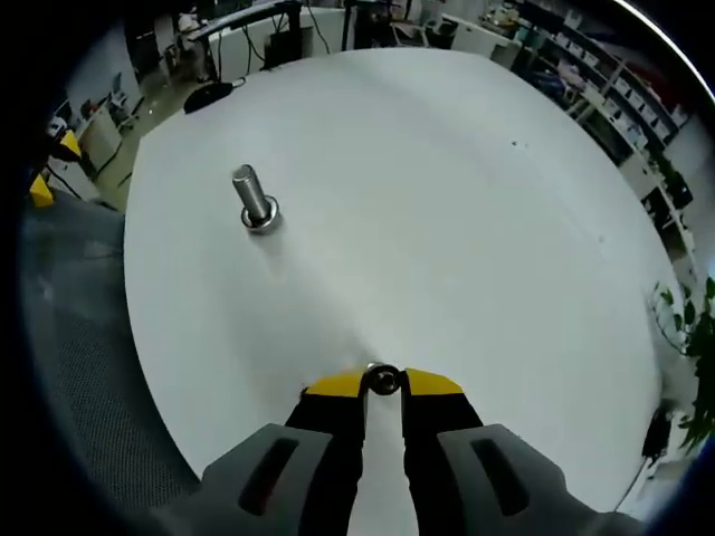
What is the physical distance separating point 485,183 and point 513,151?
0.425ft

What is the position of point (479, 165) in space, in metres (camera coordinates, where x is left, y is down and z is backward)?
(-0.137, -0.135, -0.270)

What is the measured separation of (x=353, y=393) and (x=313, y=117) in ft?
1.10

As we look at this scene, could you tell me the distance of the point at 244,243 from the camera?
195 millimetres

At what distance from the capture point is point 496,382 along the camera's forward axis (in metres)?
0.17

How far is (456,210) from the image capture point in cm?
23.4

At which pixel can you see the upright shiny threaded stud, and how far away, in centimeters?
[254, 202], 16.8 centimeters

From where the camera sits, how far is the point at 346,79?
0.34m

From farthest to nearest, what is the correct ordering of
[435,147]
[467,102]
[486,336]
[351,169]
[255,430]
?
[467,102], [435,147], [351,169], [486,336], [255,430]

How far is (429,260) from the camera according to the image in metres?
0.21

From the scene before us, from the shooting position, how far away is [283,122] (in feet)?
0.88

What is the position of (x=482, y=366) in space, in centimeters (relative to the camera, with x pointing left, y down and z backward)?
(-9.1, 8.4, -17.5)

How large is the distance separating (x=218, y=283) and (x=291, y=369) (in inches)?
3.96

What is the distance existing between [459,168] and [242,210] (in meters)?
0.25

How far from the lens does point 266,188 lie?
0.724 feet

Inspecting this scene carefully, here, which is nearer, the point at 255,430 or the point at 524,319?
the point at 255,430

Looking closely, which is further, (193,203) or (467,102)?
(467,102)

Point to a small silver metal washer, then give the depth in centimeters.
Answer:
[383,379], 11.5 centimeters

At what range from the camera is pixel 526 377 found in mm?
173

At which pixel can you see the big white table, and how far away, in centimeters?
(448, 202), 23.6 centimeters
